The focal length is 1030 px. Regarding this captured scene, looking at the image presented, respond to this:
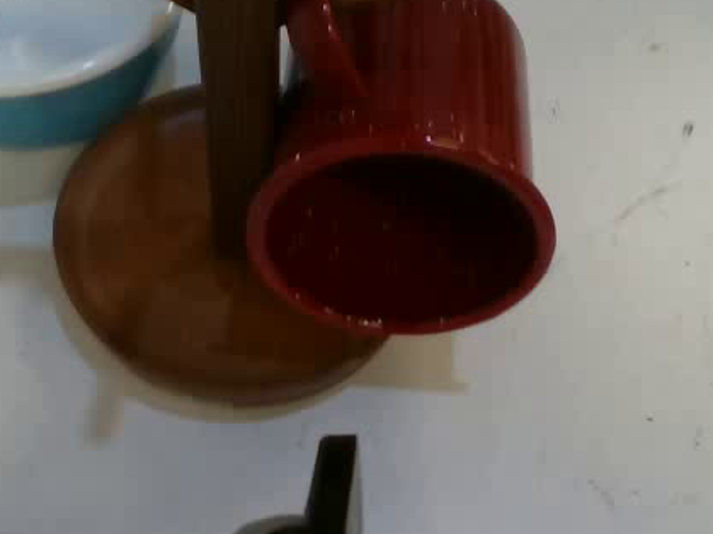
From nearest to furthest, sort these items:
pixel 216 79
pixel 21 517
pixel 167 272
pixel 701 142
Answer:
pixel 216 79, pixel 21 517, pixel 167 272, pixel 701 142

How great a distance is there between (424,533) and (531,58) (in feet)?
0.796

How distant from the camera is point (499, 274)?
361mm

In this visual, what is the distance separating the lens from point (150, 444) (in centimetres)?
38.5

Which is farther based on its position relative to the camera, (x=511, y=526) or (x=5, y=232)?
(x=5, y=232)

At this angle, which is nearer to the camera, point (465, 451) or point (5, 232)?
point (465, 451)

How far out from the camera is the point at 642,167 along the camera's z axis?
46.8 cm

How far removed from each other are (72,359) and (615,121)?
0.265 metres

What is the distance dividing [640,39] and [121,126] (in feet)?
0.837

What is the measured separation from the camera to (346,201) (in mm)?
396

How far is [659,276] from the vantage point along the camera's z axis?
437 mm

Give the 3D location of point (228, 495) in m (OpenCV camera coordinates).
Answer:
(-0.046, 0.083, 0.376)

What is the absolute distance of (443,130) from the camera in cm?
30.1

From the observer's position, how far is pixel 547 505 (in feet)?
1.248

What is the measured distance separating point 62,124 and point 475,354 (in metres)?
0.193

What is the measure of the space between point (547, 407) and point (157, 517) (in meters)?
0.153

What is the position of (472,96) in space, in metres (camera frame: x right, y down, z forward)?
(0.036, -0.053, 0.317)

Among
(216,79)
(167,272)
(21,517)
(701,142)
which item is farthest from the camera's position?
(701,142)

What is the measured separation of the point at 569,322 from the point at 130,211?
0.609 ft

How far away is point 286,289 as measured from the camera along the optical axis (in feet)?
1.177

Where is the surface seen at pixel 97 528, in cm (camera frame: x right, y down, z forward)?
(-9.1, 9.2, 36.7)

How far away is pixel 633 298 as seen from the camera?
0.431 m

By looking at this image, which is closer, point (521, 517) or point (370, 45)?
point (370, 45)
